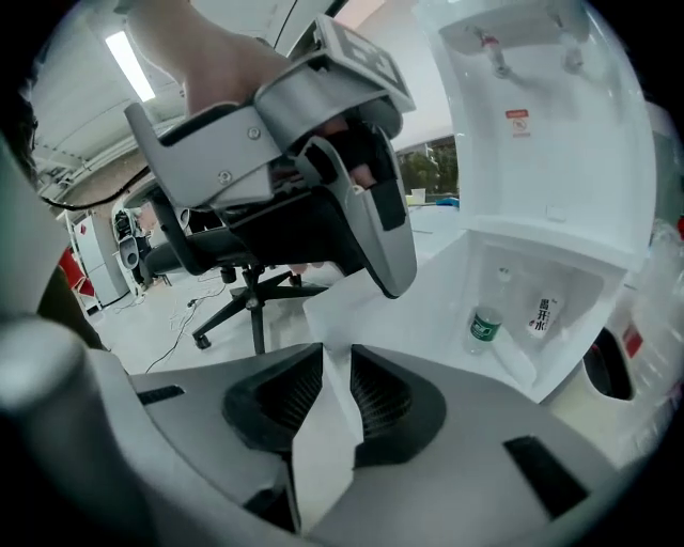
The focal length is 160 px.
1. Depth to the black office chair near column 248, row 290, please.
0.630 meters
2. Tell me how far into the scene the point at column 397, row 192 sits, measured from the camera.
0.090 meters
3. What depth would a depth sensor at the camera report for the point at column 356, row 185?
0.088 meters
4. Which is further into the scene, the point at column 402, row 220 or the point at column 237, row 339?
the point at column 237, row 339
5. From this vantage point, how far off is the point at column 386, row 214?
0.093 meters
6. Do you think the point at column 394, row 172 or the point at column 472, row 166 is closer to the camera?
the point at column 394, row 172
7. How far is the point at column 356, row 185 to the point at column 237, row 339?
0.808 meters
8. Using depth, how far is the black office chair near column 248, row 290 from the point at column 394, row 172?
0.703 meters
